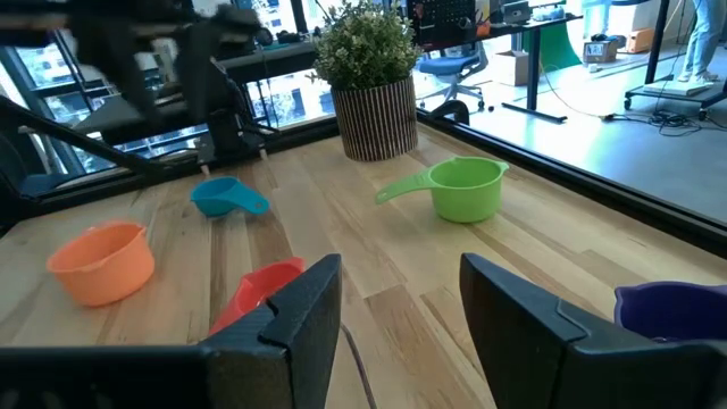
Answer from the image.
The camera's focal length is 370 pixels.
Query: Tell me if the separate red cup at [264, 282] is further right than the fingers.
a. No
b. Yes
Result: a.
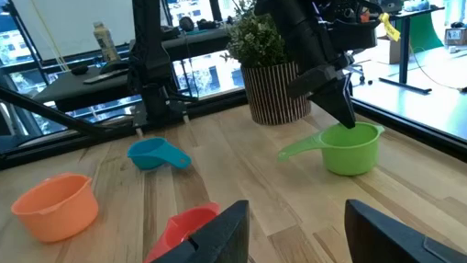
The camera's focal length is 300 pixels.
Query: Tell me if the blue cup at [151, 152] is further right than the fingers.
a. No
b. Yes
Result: a.
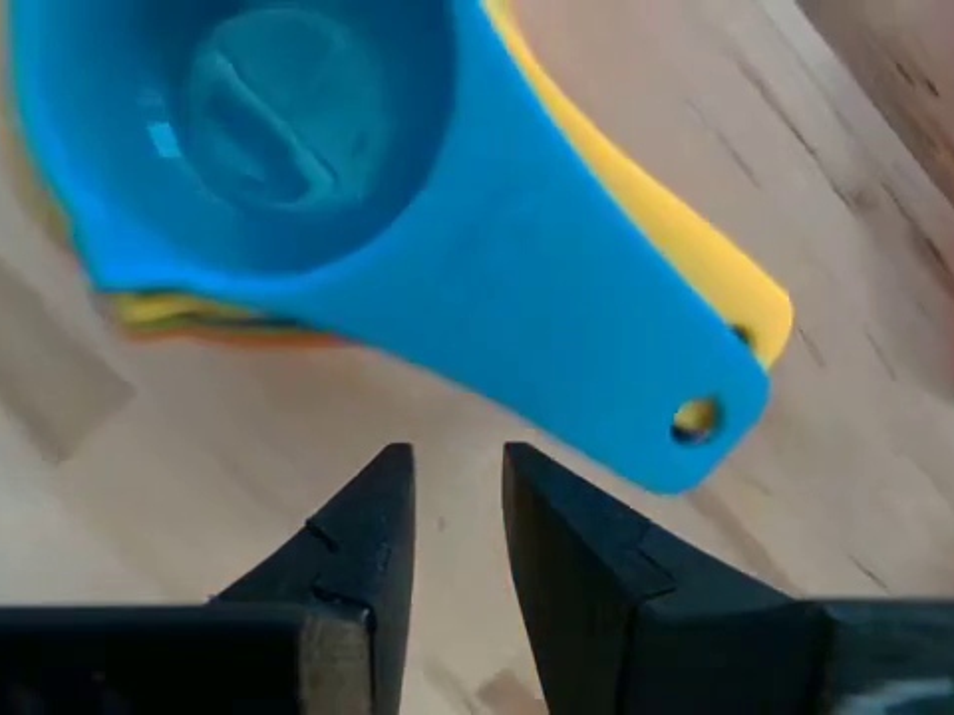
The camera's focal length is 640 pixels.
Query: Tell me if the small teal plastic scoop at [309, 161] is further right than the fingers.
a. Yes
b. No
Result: b.
